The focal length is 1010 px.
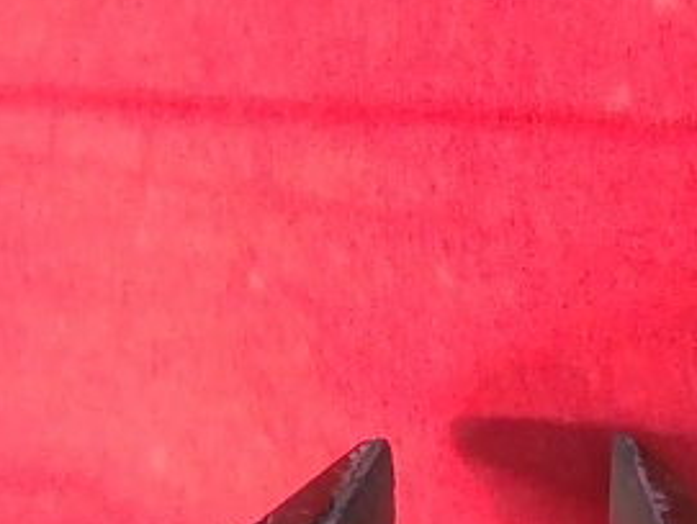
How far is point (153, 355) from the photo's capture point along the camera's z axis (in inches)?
7.62

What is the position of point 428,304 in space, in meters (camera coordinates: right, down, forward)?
(0.012, 0.007, 0.156)

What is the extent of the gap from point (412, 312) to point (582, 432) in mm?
32

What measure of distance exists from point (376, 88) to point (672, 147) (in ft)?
0.155

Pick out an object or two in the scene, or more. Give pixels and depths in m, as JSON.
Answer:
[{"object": "red cloth", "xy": [515, 42], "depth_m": 0.142}]

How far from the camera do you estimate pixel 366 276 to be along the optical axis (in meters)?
0.162

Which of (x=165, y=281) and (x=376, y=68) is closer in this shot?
(x=376, y=68)

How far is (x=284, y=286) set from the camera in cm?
17.2

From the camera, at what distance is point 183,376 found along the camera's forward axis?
0.190 metres

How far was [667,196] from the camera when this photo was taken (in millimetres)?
132

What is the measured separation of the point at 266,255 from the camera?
174 millimetres

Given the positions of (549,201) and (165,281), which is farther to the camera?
(165,281)

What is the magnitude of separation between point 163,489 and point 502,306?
0.280ft

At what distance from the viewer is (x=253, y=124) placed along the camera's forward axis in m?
0.171

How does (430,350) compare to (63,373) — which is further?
(63,373)

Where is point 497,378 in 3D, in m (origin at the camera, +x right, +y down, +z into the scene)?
(0.023, 0.018, 0.152)

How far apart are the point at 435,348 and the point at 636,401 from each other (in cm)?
3.3

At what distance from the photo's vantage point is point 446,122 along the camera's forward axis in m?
0.150
